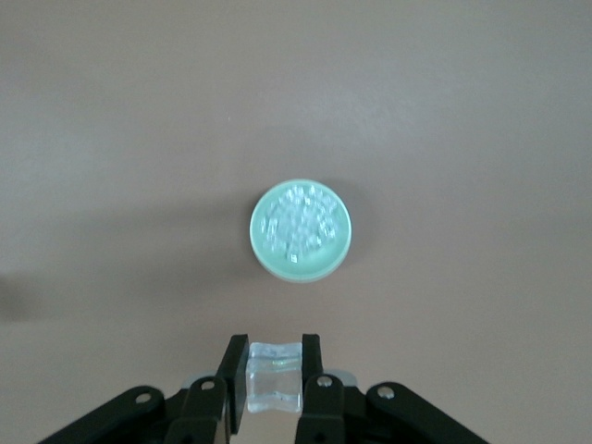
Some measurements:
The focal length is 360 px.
distance from camera to the spot at 222,137?
a) 0.33 metres
b) 0.14 metres
c) 0.21 metres
d) 0.50 metres
=> d
How far is the ice cube seen at 273,377 from me, looking through this camera?
a) 0.40 metres
b) 0.09 metres
c) 0.14 metres
d) 0.24 metres
=> c
If I'm looking through this camera, how far away is the spot at 217,173?
a) 0.51 metres
b) 2.76 metres
c) 1.57 metres
d) 0.90 metres
=> a
